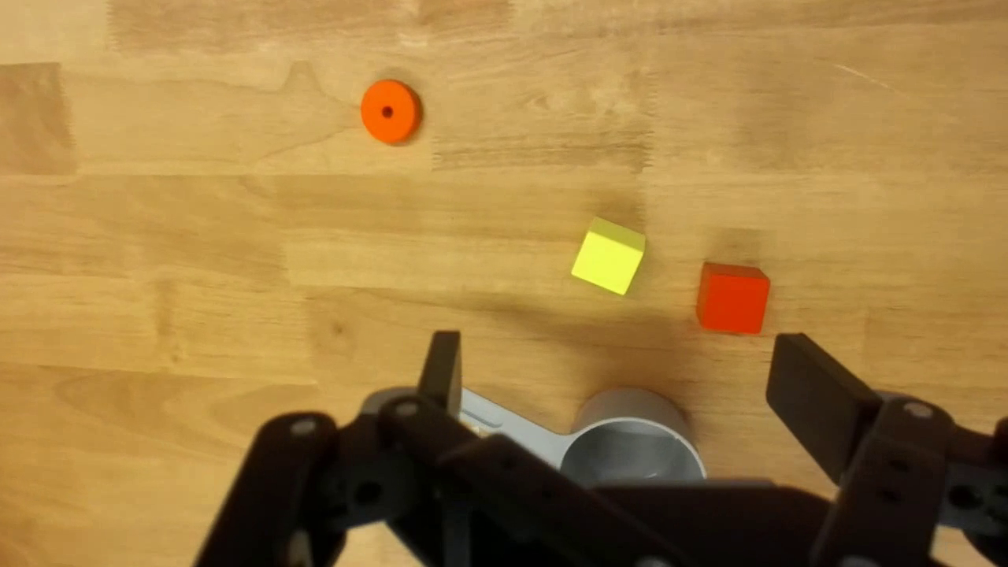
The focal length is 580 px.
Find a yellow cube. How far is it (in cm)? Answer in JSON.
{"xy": [610, 254], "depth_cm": 33.2}
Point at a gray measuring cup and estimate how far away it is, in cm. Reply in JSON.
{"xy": [624, 446], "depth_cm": 38.6}
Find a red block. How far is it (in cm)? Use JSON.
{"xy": [733, 284], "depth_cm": 32.1}
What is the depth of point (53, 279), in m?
0.45
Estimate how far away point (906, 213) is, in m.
0.32
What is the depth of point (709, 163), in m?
0.34
